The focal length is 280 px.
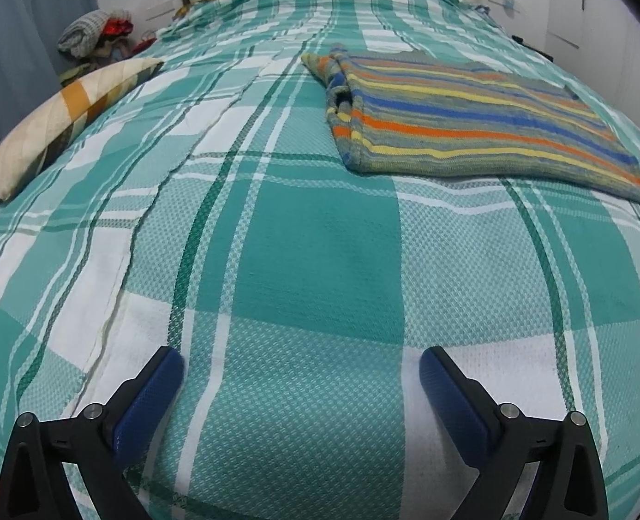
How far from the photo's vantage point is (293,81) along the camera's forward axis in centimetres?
24.1

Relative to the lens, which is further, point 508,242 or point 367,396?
point 508,242

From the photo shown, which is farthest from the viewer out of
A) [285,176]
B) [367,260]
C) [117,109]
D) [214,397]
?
[117,109]

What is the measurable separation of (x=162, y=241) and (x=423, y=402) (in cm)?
12.6

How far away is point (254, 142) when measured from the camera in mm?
167

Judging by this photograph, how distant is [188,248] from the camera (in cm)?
11.5

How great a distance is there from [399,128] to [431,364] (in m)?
0.15

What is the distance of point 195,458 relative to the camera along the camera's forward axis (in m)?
0.07

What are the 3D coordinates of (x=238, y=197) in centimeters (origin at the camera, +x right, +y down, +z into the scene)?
(-4.0, -3.1, 13.4)

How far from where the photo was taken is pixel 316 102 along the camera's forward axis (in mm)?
205

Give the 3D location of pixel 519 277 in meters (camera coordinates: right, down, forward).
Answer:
(0.088, 0.007, 0.103)

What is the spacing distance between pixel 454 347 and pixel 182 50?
2.898 feet

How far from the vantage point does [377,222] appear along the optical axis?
0.404 ft

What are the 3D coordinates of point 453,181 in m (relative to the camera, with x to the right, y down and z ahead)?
(0.075, -0.044, 0.142)

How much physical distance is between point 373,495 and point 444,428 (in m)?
0.03

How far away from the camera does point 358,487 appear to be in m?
0.06

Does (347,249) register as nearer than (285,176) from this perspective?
Yes

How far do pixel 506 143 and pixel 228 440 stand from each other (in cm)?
23.7

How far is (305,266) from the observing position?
10.9 centimetres

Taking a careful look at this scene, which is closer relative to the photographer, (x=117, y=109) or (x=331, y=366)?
(x=331, y=366)

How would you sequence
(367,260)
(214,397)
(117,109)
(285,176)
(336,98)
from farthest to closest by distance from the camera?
(117,109), (336,98), (285,176), (367,260), (214,397)

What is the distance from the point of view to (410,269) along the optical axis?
0.11 metres

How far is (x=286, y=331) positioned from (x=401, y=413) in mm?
47
